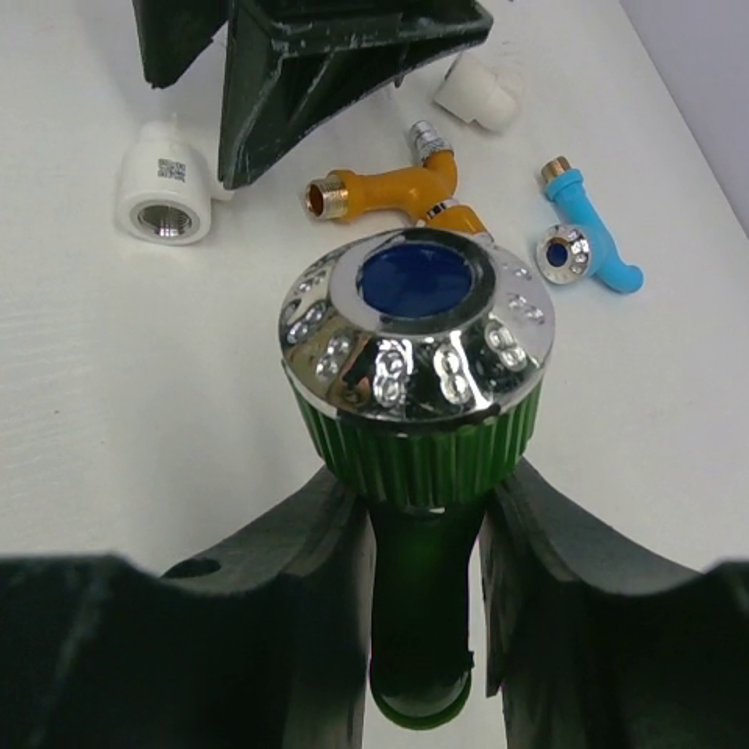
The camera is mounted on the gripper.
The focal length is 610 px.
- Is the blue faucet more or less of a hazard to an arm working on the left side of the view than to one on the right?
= less
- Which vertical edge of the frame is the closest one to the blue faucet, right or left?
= right
